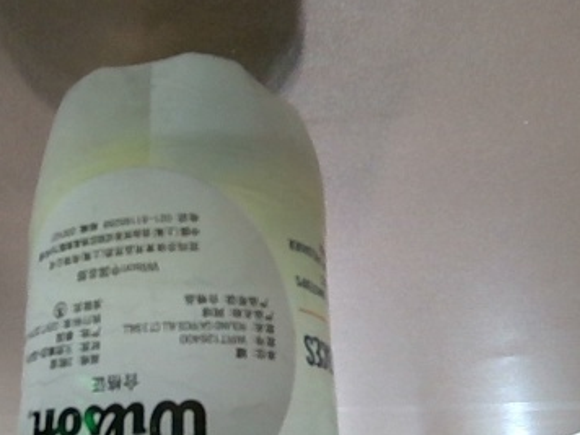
* **viewer distance to the point at (184, 217):** 12.5 cm
* **3D distance between the point at (500, 183) and the point at (184, 217):** 14.4 cm
* **the point at (144, 139) camera distance:** 13.3 cm
* **the point at (166, 341) z-depth:** 11.6 cm
* **less depth (the point at (500, 183) vs the point at (181, 432)):** the point at (181, 432)
